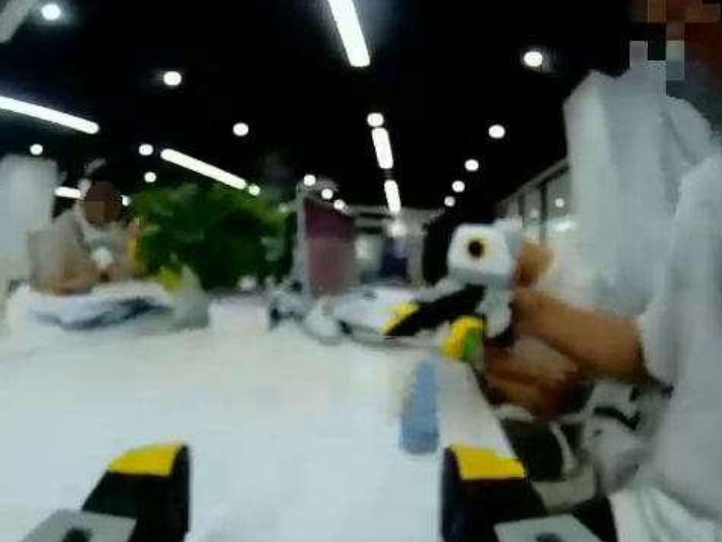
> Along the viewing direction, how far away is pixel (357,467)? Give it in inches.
7 inches
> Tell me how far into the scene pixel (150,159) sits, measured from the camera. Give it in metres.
4.47 metres
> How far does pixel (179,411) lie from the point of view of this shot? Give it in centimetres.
21 centimetres
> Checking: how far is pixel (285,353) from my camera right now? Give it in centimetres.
41 centimetres
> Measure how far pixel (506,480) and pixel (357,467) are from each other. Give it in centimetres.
12 centimetres
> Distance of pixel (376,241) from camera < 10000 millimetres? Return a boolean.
True
